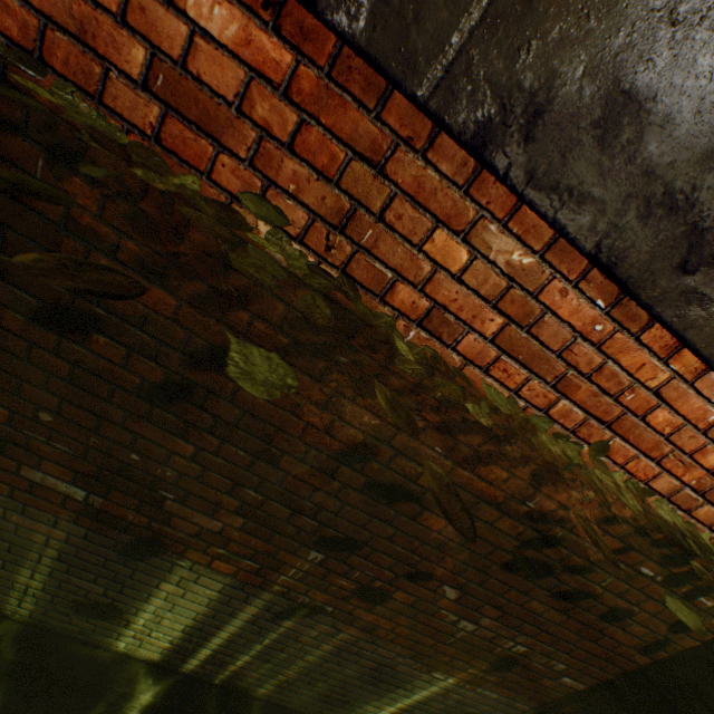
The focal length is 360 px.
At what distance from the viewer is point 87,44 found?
897mm

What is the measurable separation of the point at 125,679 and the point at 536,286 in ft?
11.2

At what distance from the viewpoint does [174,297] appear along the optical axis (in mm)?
1213

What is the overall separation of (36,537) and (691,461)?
10.3 feet

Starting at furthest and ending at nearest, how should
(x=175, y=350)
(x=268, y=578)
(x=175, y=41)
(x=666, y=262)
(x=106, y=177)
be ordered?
1. (x=268, y=578)
2. (x=175, y=350)
3. (x=666, y=262)
4. (x=175, y=41)
5. (x=106, y=177)

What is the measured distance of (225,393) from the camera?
1396 mm

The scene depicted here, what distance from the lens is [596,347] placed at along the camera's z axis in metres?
1.24

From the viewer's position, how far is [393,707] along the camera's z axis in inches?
109

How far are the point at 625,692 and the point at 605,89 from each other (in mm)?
3607

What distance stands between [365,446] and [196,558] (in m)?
1.23

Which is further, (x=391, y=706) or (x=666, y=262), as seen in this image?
(x=391, y=706)

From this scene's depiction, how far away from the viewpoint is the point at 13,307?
126cm

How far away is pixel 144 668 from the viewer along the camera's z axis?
247 cm

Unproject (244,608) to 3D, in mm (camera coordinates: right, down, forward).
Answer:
(-677, 1519, 2156)

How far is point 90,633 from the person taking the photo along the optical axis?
239 centimetres

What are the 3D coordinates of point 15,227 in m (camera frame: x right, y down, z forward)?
(-1.07, -0.41, 1.12)

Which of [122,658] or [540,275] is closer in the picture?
[540,275]

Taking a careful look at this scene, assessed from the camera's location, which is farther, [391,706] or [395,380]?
[391,706]

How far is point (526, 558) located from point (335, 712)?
234cm

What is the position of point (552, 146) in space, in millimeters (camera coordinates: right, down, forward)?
(496, -533, 904)

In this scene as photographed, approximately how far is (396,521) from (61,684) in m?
2.59

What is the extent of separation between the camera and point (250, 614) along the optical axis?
2.19 meters

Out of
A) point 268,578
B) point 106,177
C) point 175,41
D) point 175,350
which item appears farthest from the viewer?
point 268,578
